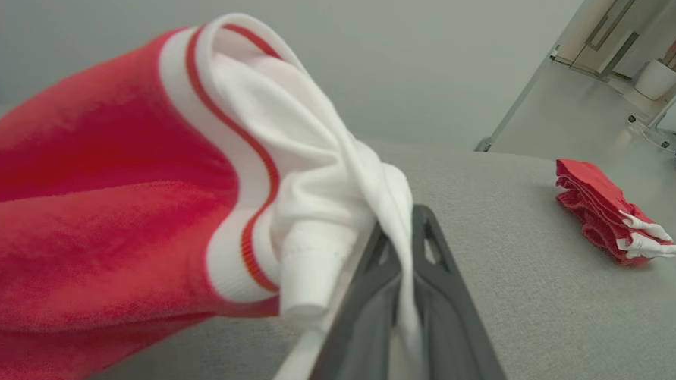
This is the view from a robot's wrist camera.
**Question:** Work out how far the point at (303, 42) is from the camera's viewpoint. Roughly is fine.
**Answer:** 58 cm.

**Question:** does the point at (217, 354) exceed 30 cm in distance from the camera
Return a boolean.
**Answer:** False

**Question:** Which one is less deep in the scene, the point at (652, 24) or the point at (8, 51)?
**Answer:** The point at (8, 51).

**Question:** Which one is farther, camera-wise: the point at (666, 201) or the point at (236, 335)?
**Answer:** The point at (666, 201).

**Question:** what depth is the point at (668, 137) at
Roughly is fine.
**Answer:** 254 cm.

